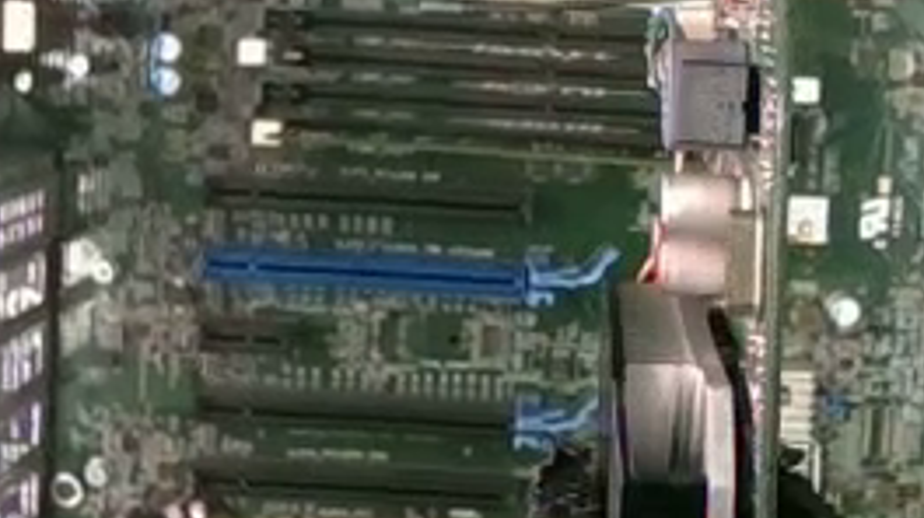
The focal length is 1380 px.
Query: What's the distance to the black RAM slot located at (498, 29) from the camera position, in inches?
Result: 15.2
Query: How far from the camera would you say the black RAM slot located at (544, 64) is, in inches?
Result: 15.2
